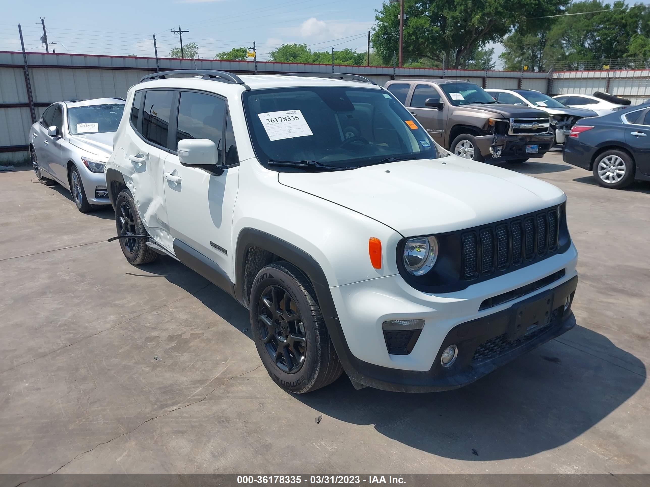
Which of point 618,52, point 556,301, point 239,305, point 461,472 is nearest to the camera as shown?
point 461,472

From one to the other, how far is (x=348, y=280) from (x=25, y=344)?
9.64 feet

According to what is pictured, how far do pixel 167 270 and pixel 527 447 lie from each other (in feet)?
13.6

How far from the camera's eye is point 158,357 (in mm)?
3912

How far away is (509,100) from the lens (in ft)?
49.5

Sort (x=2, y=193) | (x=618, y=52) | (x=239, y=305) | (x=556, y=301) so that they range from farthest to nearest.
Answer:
(x=618, y=52) > (x=2, y=193) > (x=239, y=305) > (x=556, y=301)

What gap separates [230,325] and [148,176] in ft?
5.19

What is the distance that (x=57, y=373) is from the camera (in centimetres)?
372

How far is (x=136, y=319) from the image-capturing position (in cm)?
456

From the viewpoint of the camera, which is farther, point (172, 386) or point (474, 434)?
point (172, 386)

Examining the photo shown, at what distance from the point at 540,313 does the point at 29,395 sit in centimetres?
330

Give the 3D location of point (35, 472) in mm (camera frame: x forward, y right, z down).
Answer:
(2768, -1531, 1212)

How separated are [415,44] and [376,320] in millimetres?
47765

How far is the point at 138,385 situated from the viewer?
354 centimetres

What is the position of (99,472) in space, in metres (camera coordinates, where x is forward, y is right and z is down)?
(2.76, -1.19, 1.21)

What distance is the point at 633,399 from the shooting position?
329 cm

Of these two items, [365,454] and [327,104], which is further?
[327,104]

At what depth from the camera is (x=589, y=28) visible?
7462cm

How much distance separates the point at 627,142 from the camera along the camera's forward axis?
901 cm

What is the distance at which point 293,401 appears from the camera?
334cm

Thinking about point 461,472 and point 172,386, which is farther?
point 172,386

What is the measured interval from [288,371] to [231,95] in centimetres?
198

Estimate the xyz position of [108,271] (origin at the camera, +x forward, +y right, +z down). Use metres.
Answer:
(5.76, -2.38, 0.31)
